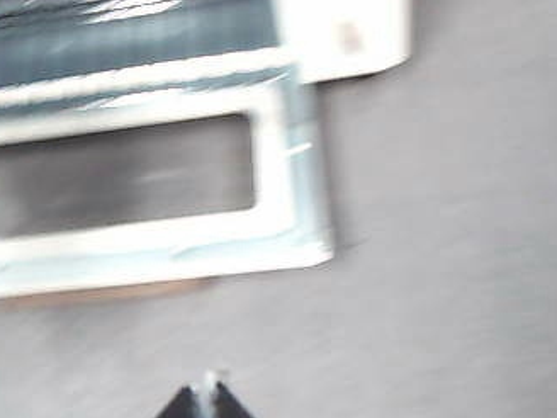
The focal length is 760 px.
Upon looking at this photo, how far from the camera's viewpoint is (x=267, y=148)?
553 millimetres

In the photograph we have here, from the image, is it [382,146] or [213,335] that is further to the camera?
[382,146]

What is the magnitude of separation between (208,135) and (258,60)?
7.0 cm

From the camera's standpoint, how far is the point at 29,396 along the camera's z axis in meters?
0.462

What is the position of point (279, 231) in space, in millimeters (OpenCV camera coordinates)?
(1, 15, 513)

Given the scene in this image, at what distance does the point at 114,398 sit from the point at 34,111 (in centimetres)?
22.7

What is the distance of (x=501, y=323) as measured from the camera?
46.1 cm

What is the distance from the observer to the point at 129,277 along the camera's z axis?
50.1cm

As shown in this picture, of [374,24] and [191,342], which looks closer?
[191,342]

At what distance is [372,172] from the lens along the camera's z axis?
533 millimetres

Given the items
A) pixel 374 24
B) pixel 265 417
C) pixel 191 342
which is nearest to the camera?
pixel 265 417

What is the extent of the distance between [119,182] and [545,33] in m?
0.327

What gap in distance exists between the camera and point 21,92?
1.773ft

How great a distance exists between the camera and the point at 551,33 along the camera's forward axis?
1.919ft

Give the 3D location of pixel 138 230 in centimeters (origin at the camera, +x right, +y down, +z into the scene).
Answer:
(-9.7, 1.5, 52.4)

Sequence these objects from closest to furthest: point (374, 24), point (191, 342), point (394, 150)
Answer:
point (191, 342), point (374, 24), point (394, 150)

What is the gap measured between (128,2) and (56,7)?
59 mm

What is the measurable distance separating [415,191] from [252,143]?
0.397 ft

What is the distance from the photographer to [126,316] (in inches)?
19.19

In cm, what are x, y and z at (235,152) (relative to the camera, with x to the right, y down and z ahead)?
(-3.1, -4.1, 55.5)

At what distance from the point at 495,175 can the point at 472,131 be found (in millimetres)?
39

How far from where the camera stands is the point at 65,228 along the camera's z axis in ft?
1.743

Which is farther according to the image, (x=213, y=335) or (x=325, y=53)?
(x=325, y=53)
